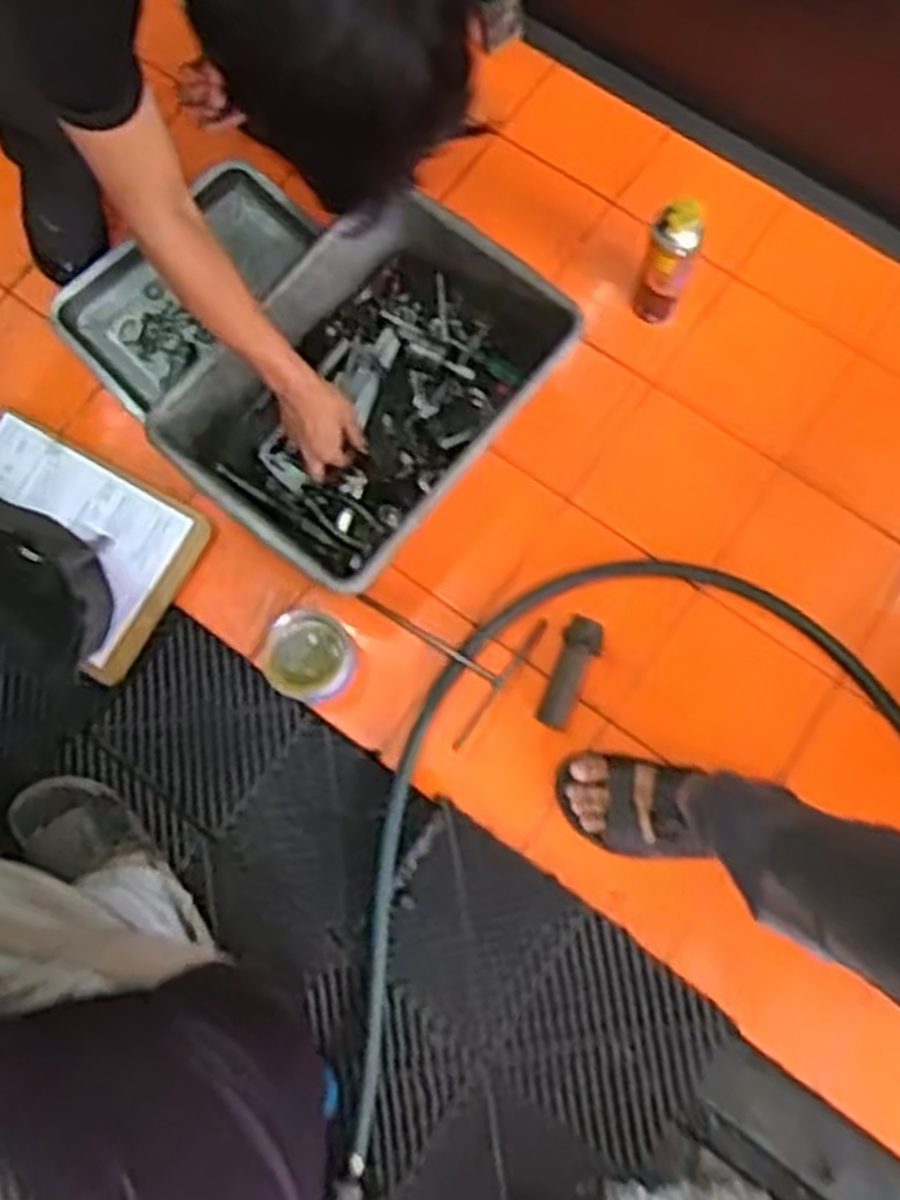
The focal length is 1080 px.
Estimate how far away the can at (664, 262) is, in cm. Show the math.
Endpoints: (687, 200), (649, 323)
Actual size ≈ 16.2 cm
Size in pixels = √((687 - 649)² + (323 - 200)²) = 129 px
Distance = focal length × actual size / size in pixels = 1080 × 16.2 / 129 = 135.6 cm
